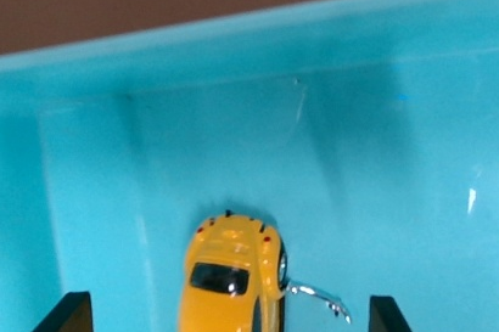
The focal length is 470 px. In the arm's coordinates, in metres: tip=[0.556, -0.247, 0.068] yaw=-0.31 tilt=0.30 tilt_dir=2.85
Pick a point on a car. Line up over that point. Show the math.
Car: at (233, 318)
Spot straight below the gripper: (276, 250)
Error right in the picture ~ -0.015 m
Error up in the picture ~ -0.025 m
Picture right, in the arm's axes = (cos(yaw), sin(yaw)) = (cos(-0.31), sin(-0.31)) = (0.952, -0.305)
Picture up, in the arm's axes = (-sin(yaw), cos(yaw)) = (0.305, 0.952)
Move = error right * picture right + error up * picture up = -0.015 * (0.952, -0.305) + (-0.025) * (0.305, 0.952) = (-0.022, -0.019) m
Goal = tip + move = (0.556, -0.247) + (-0.022, -0.019) = (0.534, -0.266) m
Distance to move = sqrt((-0.022)**2 + (-0.019)**2) = 0.029 m
Lined up before the move (within 0.02 m)? 0.029 >= 0.02, so no
